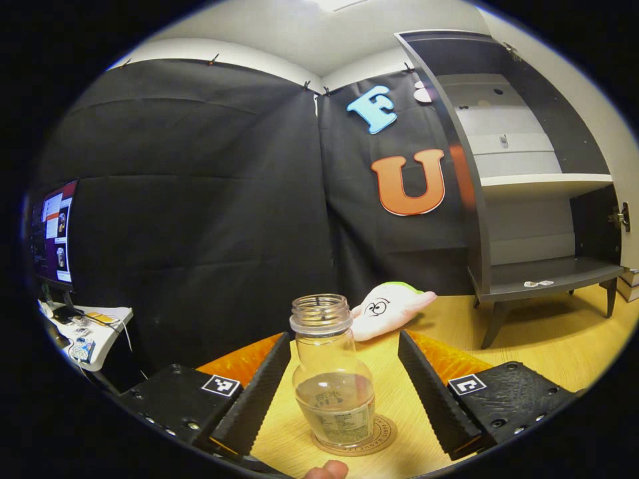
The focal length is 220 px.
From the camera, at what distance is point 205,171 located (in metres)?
0.701

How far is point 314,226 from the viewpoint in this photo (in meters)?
0.923

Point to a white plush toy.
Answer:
[388, 307]

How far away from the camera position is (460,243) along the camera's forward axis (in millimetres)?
633

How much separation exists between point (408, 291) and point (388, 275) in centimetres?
39.7

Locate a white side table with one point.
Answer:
(92, 329)

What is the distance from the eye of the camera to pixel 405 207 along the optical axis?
770 mm

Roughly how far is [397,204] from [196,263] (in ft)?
2.656

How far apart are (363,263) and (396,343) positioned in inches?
22.55

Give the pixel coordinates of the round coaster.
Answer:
[386,431]

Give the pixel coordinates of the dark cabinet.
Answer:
[524, 199]

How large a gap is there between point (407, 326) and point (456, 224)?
1.462ft

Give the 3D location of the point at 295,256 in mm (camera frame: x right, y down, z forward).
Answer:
(-98, 79, 871)

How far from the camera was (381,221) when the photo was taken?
843 mm

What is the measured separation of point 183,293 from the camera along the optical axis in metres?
0.651

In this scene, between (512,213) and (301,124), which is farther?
(301,124)

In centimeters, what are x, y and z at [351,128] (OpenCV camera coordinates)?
(13.9, -63.5, 92.5)

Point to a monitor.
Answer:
(52, 233)

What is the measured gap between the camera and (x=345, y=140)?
93.9 cm

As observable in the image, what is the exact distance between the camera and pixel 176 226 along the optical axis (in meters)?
0.649

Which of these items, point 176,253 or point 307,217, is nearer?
point 176,253

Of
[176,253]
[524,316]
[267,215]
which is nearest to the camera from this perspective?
[524,316]

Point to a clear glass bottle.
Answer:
(331, 379)
